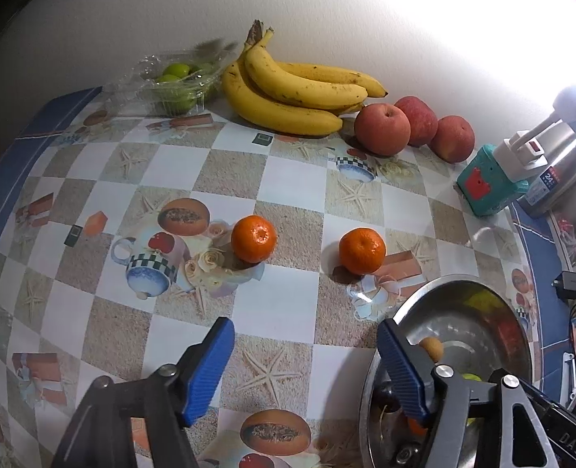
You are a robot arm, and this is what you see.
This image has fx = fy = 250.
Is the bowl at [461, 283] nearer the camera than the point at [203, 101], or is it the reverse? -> the bowl at [461, 283]
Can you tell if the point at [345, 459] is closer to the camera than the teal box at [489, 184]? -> yes
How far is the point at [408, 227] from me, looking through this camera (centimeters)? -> about 25.1 cm
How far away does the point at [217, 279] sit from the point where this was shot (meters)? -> about 0.198 m
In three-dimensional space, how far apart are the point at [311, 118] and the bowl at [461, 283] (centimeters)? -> about 24.6 cm
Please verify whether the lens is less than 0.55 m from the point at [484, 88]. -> yes
